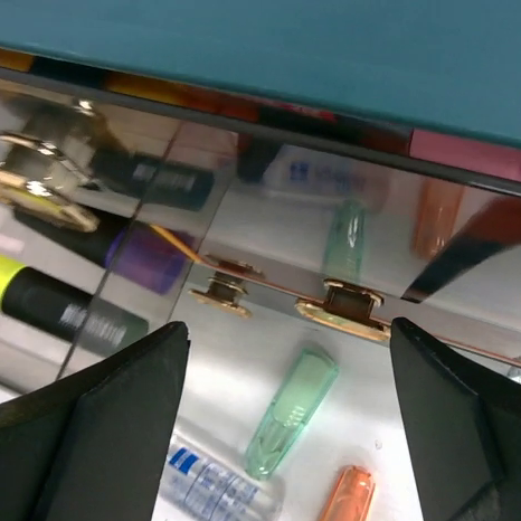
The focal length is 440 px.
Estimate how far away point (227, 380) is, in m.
0.290
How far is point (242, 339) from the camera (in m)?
0.297
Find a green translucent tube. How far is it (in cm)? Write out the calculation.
Pixel: (313, 373)
Edge pixels: (249, 475), (325, 353)
Span in the image = √((325 - 249)² + (475 - 353)²) = 144 px
Real span ≈ 8.6 cm
Distance from the camera = focal length × real span / span in the image = 440 × 8.6 / 144 = 26.3 cm
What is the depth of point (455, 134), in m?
0.061
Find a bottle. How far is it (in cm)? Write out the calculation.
Pixel: (0, 282)
Edge pixels: (40, 329), (61, 282)
Span in the image = √((61 - 40)² + (329 - 282)²) = 51 px
Real span ≈ 2.5 cm
Distance from the camera = focal length × real span / span in the image = 440 × 2.5 / 51 = 21.6 cm
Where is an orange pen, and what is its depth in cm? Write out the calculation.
Pixel: (344, 511)
Edge pixels: (330, 498), (367, 514)
Span in the image = √((367 - 330)² + (514 - 498)²) = 40 px
Real span ≈ 2.2 cm
Distance from the camera = focal length × real span / span in the image = 440 × 2.2 / 40 = 24.2 cm
